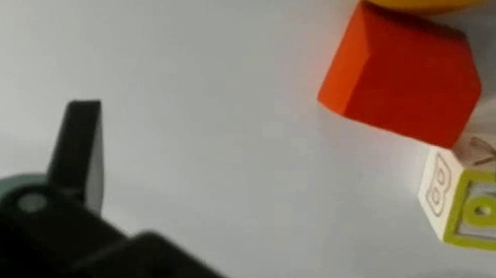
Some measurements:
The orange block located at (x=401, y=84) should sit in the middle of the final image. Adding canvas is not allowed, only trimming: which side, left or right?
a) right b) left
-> b
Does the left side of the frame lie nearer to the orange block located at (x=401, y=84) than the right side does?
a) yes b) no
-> b
